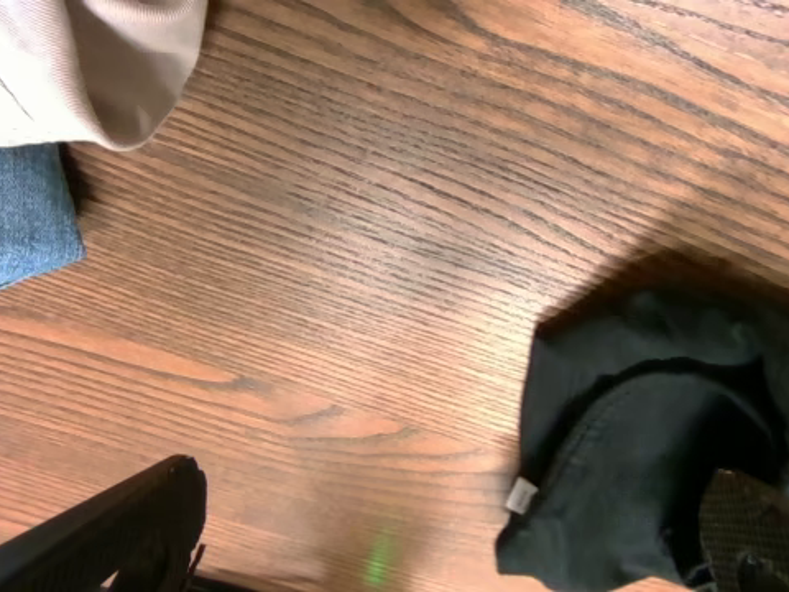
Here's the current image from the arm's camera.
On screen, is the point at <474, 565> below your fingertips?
yep
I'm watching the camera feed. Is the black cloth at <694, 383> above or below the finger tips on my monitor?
above
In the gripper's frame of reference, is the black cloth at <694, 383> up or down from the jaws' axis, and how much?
down 2.5 centimeters
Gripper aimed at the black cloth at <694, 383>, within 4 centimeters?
nope
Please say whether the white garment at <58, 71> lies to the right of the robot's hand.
nope
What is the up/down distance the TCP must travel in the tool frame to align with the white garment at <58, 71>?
up 6.7 centimeters
